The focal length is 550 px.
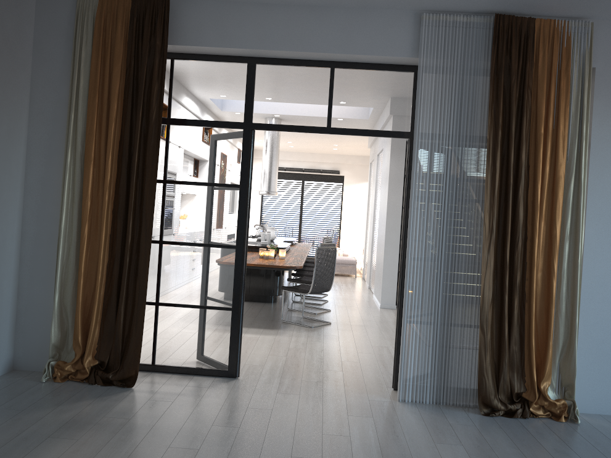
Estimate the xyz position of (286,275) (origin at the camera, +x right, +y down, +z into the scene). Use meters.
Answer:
(-0.32, 0.77, 9.12)

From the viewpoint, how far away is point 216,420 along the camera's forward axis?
3677 mm

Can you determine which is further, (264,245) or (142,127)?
(264,245)

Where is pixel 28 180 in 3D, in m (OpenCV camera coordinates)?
(-2.25, -0.40, 4.42)

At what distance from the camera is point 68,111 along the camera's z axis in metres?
4.36

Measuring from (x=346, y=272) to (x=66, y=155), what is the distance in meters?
9.17

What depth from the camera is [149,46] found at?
14.0 feet

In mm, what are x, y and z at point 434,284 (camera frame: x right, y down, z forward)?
(1009, 432, 4275)

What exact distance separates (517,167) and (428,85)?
3.08ft

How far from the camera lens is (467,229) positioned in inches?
169

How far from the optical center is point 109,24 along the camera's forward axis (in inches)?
170

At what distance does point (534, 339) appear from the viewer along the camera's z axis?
422 centimetres

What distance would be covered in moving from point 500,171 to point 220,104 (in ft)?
7.63

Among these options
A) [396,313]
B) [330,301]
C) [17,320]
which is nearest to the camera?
[17,320]

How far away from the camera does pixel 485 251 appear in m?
4.12

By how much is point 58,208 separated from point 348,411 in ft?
9.15

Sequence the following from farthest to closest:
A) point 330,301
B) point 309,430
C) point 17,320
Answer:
point 330,301, point 17,320, point 309,430

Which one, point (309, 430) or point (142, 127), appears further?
point (142, 127)

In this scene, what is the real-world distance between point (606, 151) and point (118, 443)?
13.3 feet

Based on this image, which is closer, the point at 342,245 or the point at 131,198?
the point at 131,198

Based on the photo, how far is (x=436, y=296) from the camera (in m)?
4.28

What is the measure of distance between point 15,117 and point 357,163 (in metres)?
13.4

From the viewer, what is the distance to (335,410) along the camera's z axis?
402 cm
